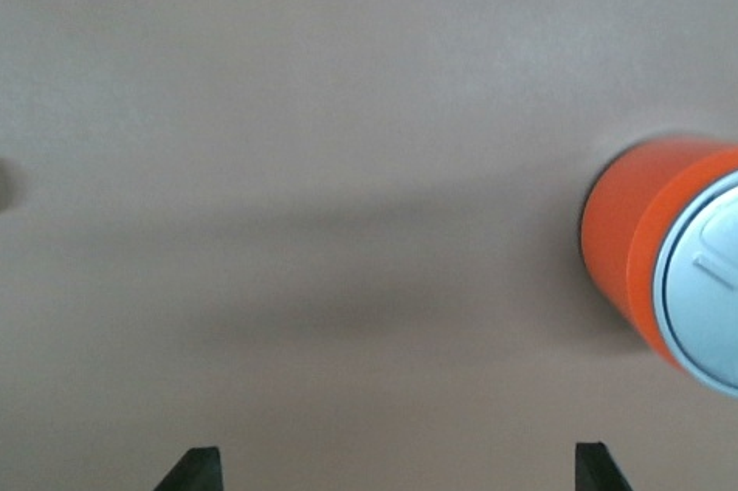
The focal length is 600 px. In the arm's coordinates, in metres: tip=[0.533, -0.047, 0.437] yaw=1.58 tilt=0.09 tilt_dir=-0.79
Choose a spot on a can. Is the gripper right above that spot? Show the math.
Can: at (737, 267)
Spot straight below the gripper: (451, 217)
Offset right in the picture ≈ 0.196 m
Offset up in the picture ≈ -0.007 m
Picture right, in the arm's axes = (cos(yaw), sin(yaw)) = (cos(1.58), sin(1.58)) = (-0.009, 1.000)
Picture up, in the arm's axes = (-sin(yaw), cos(yaw)) = (-1.000, -0.009)
Move = offset right * picture right + offset up * picture up = 0.196 * (-0.009, 1.000) + (-0.007) * (-1.000, -0.009) = (0.005, 0.196) m
New position = tip + move = (0.533, -0.047) + (0.005, 0.196) = (0.538, 0.149) m
Distance to move = sqrt(0.005^2 + 0.196^2) = 0.196 m
Lined up (within 0.02 m)? 0.196 >= 0.02, so no
